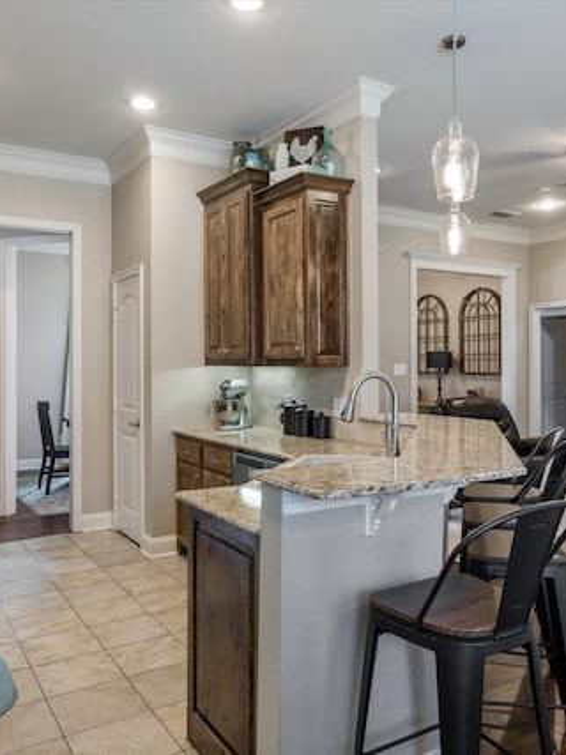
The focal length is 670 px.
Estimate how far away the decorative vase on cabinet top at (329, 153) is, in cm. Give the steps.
Edge pixels: (328, 129), (328, 175)
True size ≈ 27.2 cm
Apparent size = 175 - 129 = 46 px
Distance from the camera = focal length · true size / apparent size = 670 · 27.2 / 46 = 396.2 cm
